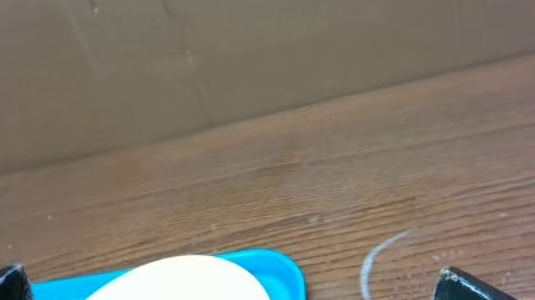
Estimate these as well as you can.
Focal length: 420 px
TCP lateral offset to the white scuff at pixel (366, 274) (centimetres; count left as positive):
-10.1
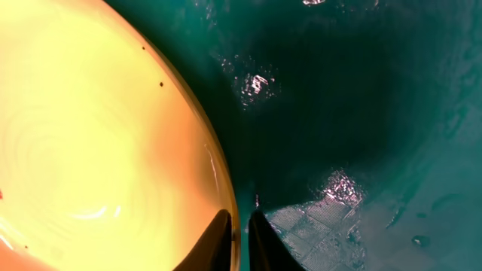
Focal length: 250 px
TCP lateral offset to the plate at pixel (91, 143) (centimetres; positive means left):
6.9
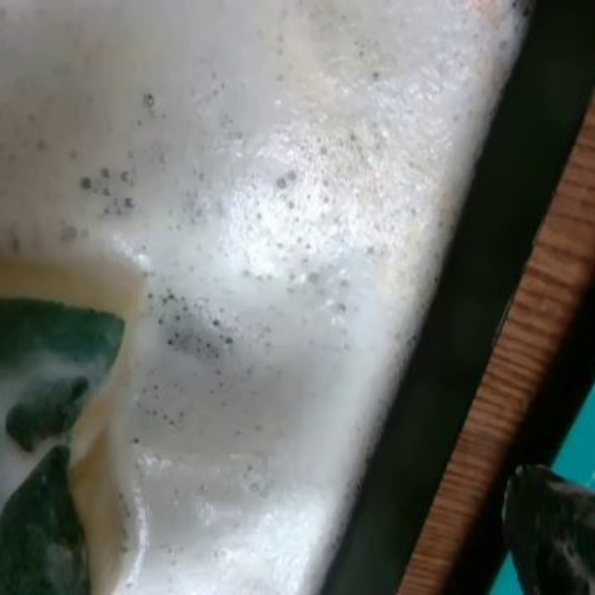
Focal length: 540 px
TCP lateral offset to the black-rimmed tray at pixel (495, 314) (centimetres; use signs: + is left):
-6.1
